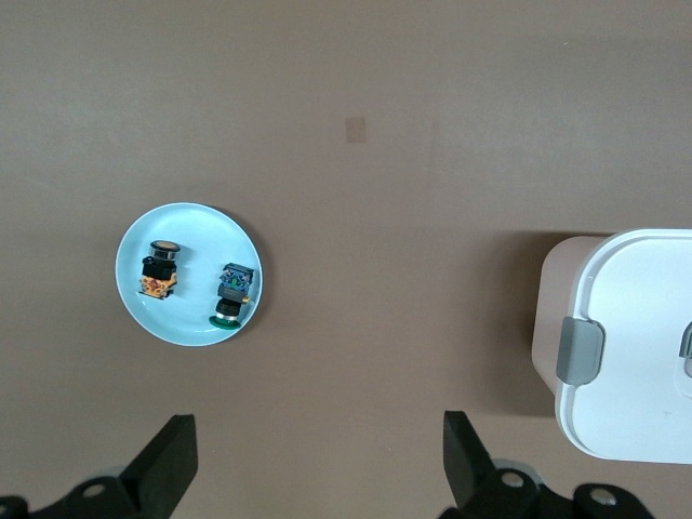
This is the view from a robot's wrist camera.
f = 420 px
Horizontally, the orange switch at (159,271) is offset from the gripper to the left.
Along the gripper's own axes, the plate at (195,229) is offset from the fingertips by 18.6 centimetres left, 7.3 centimetres up and 37.5 centimetres forward.
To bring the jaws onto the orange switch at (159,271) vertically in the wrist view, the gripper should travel 2.2 centimetres up.
